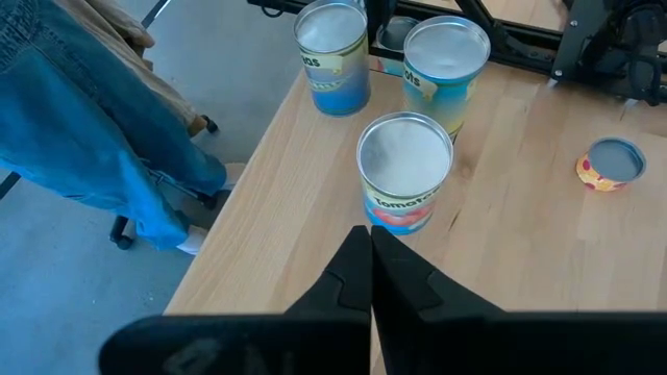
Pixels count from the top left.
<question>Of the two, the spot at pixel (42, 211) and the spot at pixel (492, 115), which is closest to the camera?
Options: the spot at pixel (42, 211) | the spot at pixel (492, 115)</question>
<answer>the spot at pixel (492, 115)</answer>
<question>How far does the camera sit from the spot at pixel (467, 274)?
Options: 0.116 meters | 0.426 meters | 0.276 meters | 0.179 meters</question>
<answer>0.426 meters</answer>
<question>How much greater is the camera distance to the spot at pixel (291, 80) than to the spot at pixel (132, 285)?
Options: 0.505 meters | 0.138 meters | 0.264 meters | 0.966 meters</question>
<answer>0.264 meters</answer>
